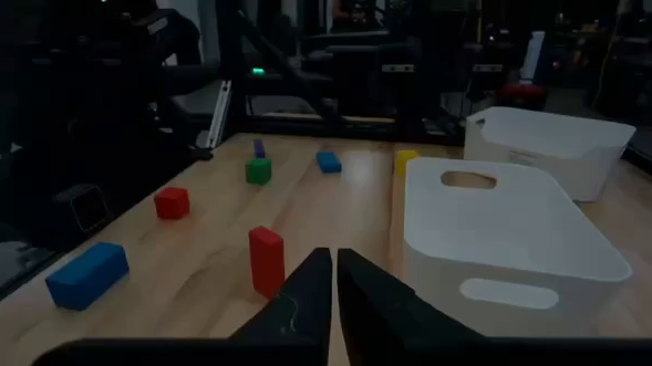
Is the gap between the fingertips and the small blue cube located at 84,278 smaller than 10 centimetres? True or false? false
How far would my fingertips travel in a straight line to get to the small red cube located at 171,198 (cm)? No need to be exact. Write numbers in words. thirty-seven centimetres
